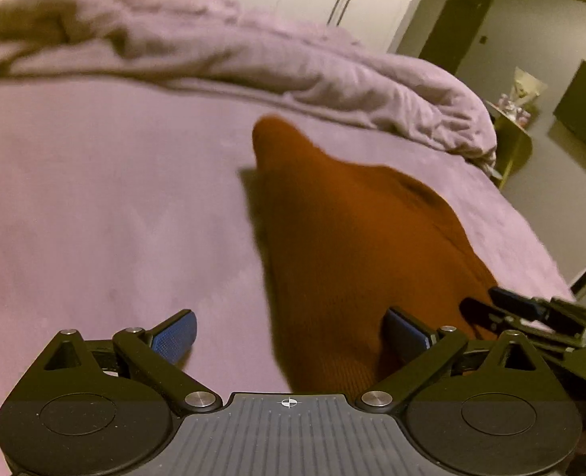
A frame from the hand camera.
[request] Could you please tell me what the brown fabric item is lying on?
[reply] The brown fabric item is lying on a pale purple sheet.
[request] Camera distance of the purple bed sheet near [107, 215]?
[reply] It's roughly 19.7 cm from the lens.
[request] Camera-wise, the rust-brown knit garment near [348, 235] or the spot at pixel [272, 19], which is closer?
[reply] Should be the rust-brown knit garment near [348, 235].
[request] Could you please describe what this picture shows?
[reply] A black gripper with blue-padded fingers reaches toward a rust-brown piece of fabric on a mauve-covered bed, with rumpled bedding behind it.
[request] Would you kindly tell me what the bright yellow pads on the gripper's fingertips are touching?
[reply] The pads are dark blue, not yellow.
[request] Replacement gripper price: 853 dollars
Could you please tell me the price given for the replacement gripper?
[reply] The replacement gripper is priced at 853 dollars.
